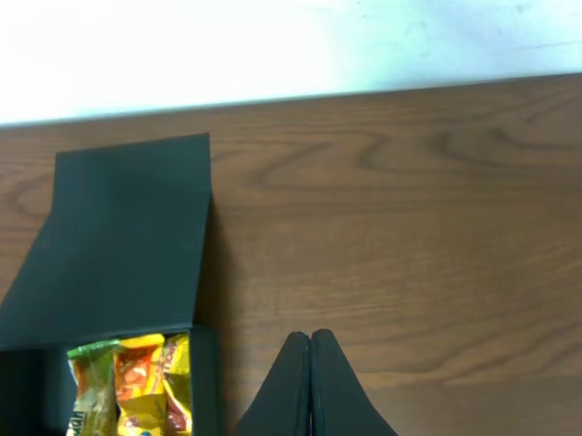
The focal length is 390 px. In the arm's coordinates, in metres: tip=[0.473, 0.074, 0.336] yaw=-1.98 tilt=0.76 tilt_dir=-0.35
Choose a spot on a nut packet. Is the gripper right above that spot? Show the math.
Nut packet: pixel (140, 353)
Going straight down, the gripper lands at: (325, 352)
Error right in the picture ≈ -0.184 m
Error up in the picture ≈ -0.003 m
Picture right, in the arm's axes = (cos(yaw), sin(yaw)) = (cos(-1.98), sin(-1.98)) = (-0.398, -0.917)
Picture up, in the arm's axes = (-sin(yaw), cos(yaw)) = (0.917, -0.398)
Move = error right · picture right + error up · picture up = -0.184 · (-0.398, -0.917) + (-0.003) · (0.917, -0.398) = (0.070, 0.170) m
New position = tip + move = (0.473, 0.074) + (0.070, 0.170) = (0.543, 0.244) m
Distance to move = √(0.070² + 0.170²) = 0.184 m
Lined up (within 0.02 m)? 0.184 ≥ 0.02, so no
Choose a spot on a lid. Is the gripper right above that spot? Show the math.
Lid: pixel (104, 285)
Going straight down, the gripper lands at: (325, 352)
Error right in the picture ≈ -0.219 m
Error up in the picture ≈ 0.062 m
Picture right, in the arm's axes = (cos(yaw), sin(yaw)) = (cos(-1.98), sin(-1.98)) = (-0.398, -0.917)
Picture up, in the arm's axes = (-sin(yaw), cos(yaw)) = (0.917, -0.398)
Move = error right · picture right + error up · picture up = -0.219 · (-0.398, -0.917) + 0.062 · (0.917, -0.398) = (0.144, 0.176) m
New position = tip + move = (0.473, 0.074) + (0.144, 0.176) = (0.617, 0.250) m
Distance to move = √(0.144² + 0.176²) = 0.227 m
Lined up (within 0.02 m)? 0.227 ≥ 0.02, so no
